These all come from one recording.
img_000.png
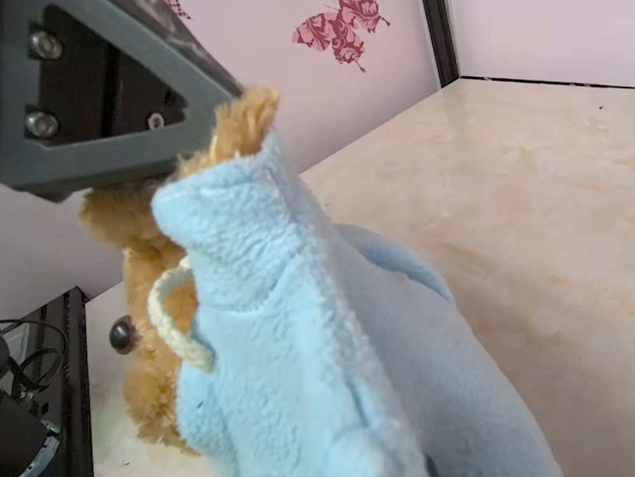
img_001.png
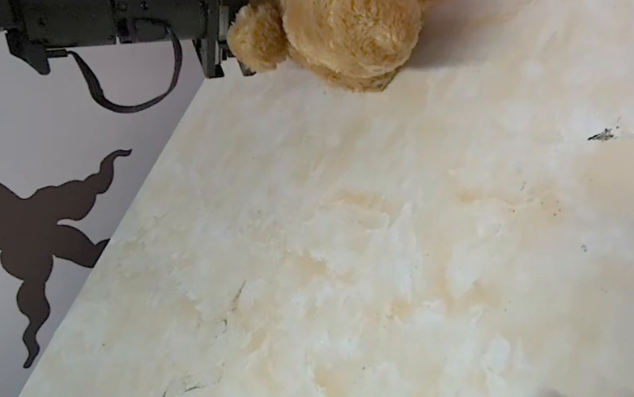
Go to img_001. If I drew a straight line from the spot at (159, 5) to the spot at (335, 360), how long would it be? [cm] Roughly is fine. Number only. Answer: 25
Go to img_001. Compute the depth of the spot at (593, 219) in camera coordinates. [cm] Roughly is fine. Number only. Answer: 24
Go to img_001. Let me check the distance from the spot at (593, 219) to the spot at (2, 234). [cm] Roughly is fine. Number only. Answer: 65
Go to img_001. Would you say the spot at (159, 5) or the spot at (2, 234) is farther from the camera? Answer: spot at (2, 234)
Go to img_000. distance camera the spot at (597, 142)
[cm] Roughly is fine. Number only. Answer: 44
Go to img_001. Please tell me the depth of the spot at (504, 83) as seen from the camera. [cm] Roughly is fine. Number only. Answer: 33
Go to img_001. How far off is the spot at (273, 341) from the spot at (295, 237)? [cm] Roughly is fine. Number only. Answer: 7
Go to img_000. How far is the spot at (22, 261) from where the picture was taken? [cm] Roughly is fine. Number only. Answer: 66
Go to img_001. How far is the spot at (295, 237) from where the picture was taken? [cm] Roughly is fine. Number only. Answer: 42
